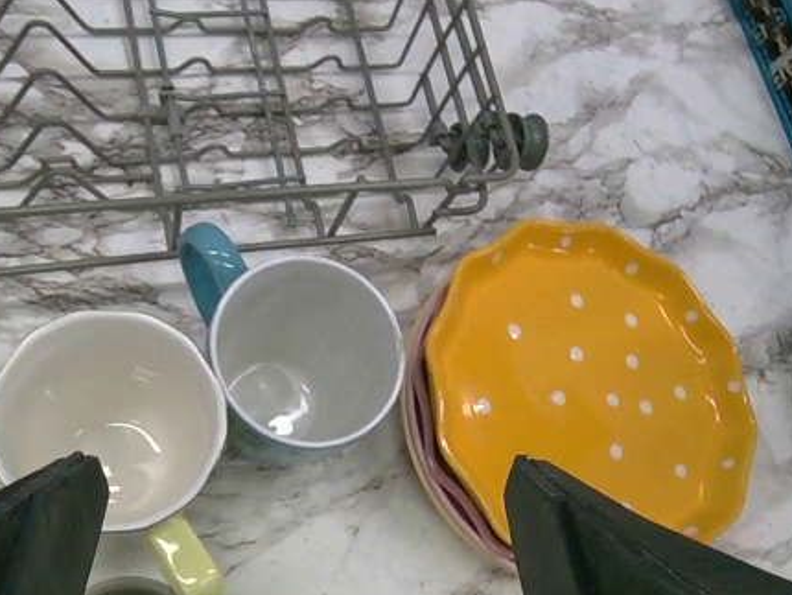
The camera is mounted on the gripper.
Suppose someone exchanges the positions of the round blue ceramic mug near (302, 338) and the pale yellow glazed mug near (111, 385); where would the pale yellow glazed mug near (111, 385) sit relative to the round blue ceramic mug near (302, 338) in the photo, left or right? right
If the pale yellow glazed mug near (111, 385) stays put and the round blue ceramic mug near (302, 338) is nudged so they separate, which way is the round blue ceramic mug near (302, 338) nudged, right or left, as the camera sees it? right
